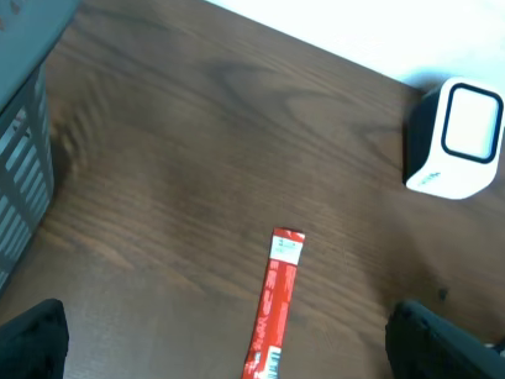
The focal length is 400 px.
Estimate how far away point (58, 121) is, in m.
0.42
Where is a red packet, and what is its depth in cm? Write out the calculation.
Location: (261, 370)
Opposite edges: (258, 307), (288, 313)
Size in pixels = √((288 − 258)² + (313 − 307)²) = 31 px
Physical size ≈ 3.2 cm
Distance from the camera = focal length × physical size ÷ size in pixels = 400 × 3.2 ÷ 31 = 41.3 cm
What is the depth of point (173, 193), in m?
0.42
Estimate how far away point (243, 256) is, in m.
0.42
